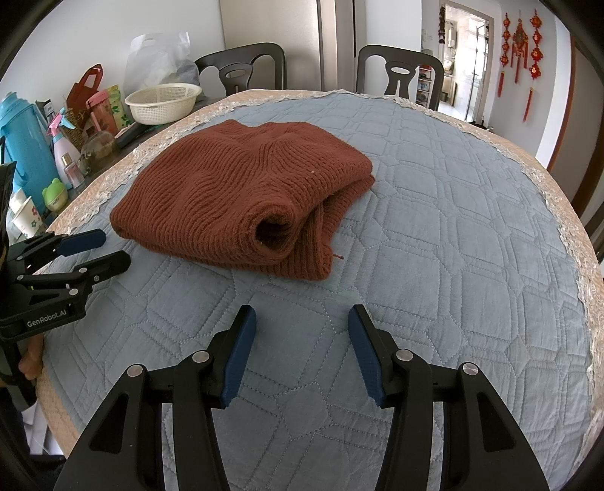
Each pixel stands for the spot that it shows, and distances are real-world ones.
dist point (417, 125) to point (479, 332) ... 0.344 metres
point (243, 197) distance from viewpoint ... 0.119 metres
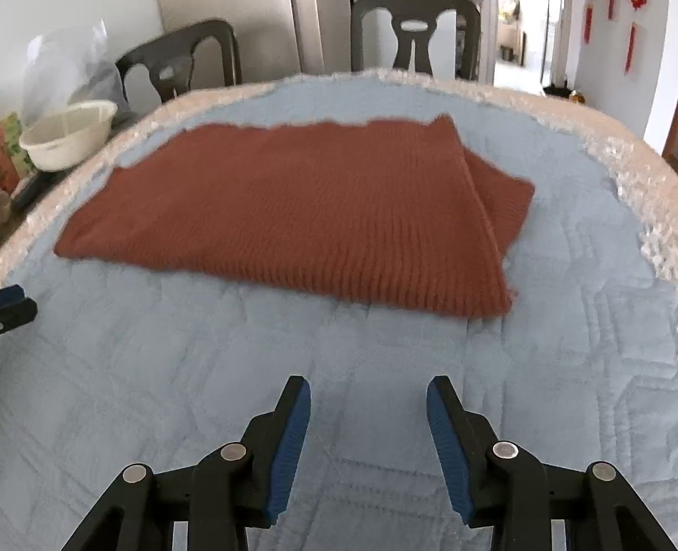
dist point (184, 278) to point (325, 293) ... 0.089 metres
point (415, 307) distance from viewpoint ... 0.150 metres
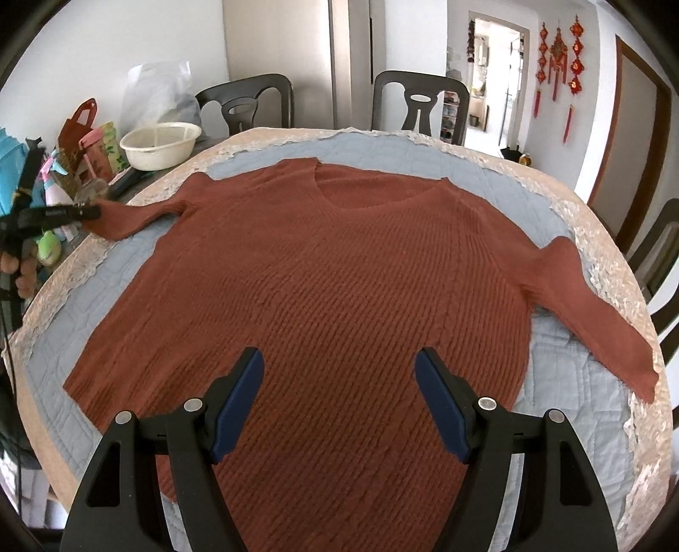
dist point (405, 67) to point (196, 254) ... 1.931 metres
point (318, 408) distance from viewpoint ... 0.122 metres
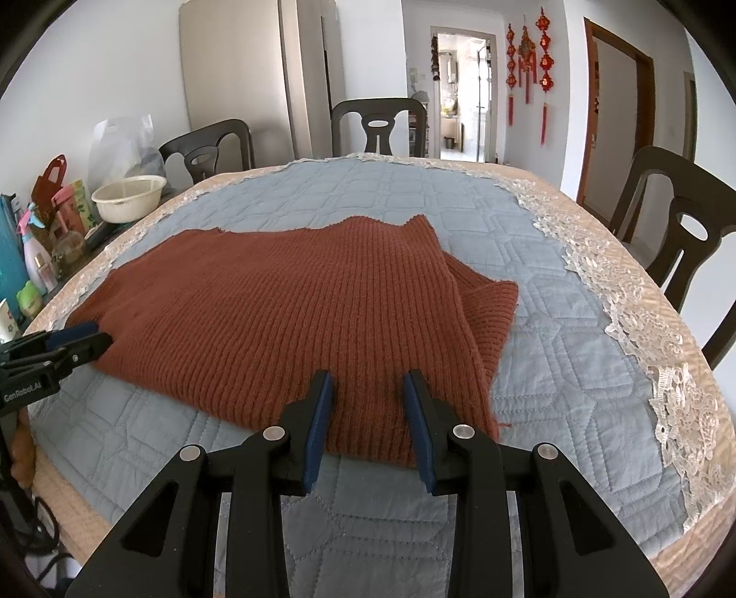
dist point (269, 391) to point (129, 294) ... 0.184 metres
point (359, 365) distance from viewpoint ... 0.125 metres
